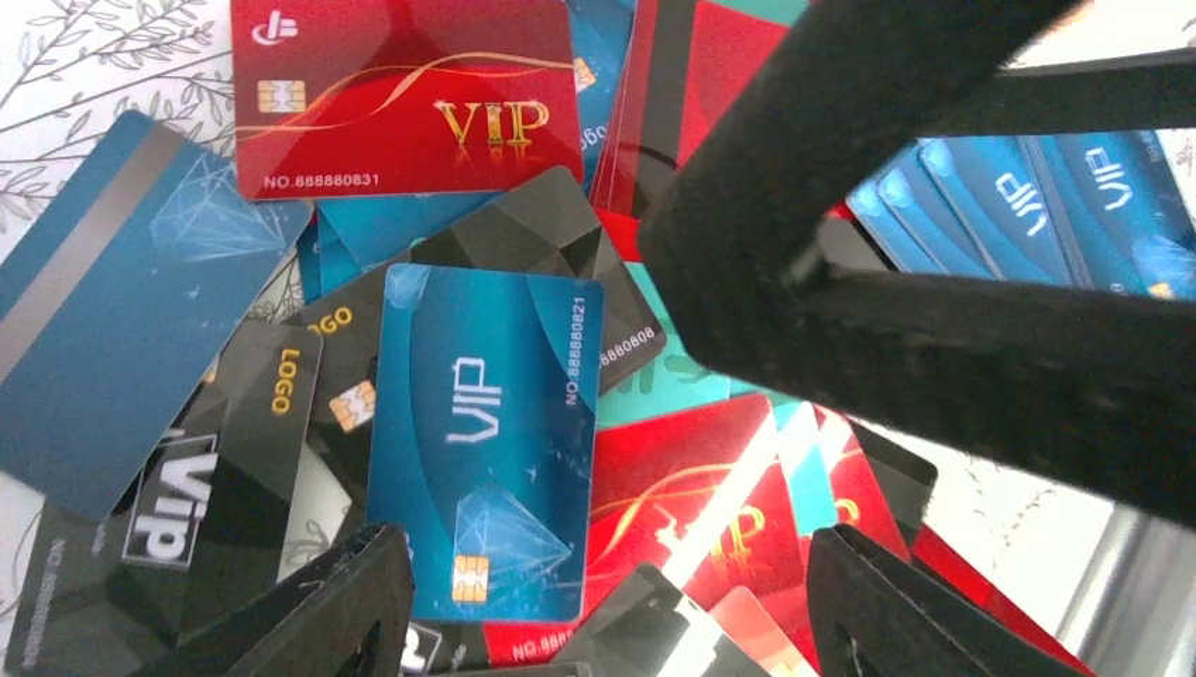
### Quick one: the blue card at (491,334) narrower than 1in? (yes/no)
no

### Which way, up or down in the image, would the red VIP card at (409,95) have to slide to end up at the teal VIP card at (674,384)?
down

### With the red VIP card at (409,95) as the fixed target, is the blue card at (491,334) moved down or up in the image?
up

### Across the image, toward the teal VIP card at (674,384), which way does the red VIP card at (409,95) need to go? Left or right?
right

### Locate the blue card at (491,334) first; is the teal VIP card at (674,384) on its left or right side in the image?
right

